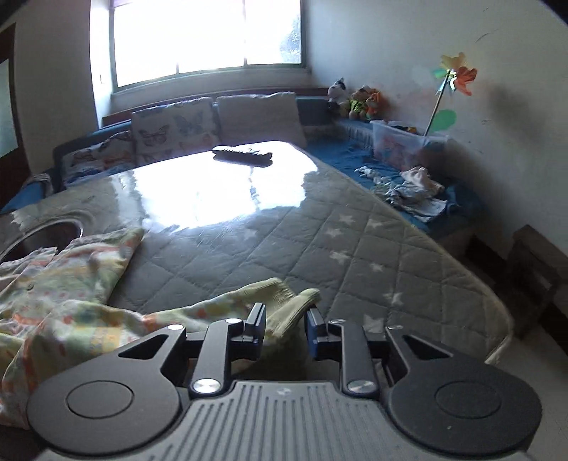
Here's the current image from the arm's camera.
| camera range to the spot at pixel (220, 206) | 38.8cm |
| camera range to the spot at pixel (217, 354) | 7.1cm |
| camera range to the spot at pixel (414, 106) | 138.4cm |
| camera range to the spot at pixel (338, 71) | 199.0cm |
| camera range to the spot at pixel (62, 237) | 34.1cm |
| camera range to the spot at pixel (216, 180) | 48.1cm |
